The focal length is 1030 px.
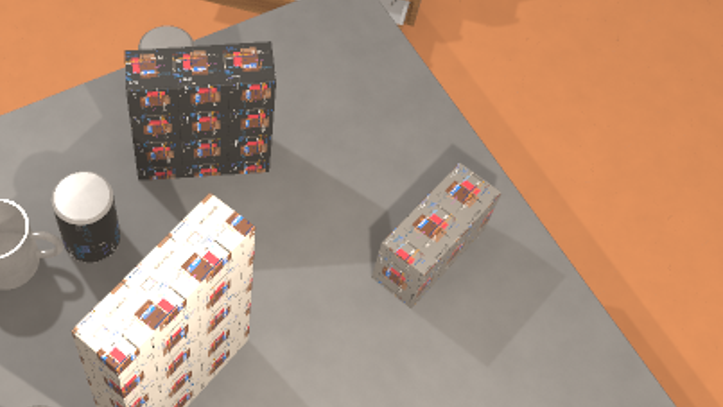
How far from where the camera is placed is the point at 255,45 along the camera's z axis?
121.2 centimetres

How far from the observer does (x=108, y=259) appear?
127.3cm

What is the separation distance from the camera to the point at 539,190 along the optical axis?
2374 mm

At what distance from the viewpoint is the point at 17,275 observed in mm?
1215

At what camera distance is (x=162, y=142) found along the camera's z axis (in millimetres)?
1263

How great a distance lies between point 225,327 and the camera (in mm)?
1121

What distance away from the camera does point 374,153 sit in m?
1.398

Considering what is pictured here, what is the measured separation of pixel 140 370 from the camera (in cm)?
96.2

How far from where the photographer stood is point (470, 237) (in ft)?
4.288
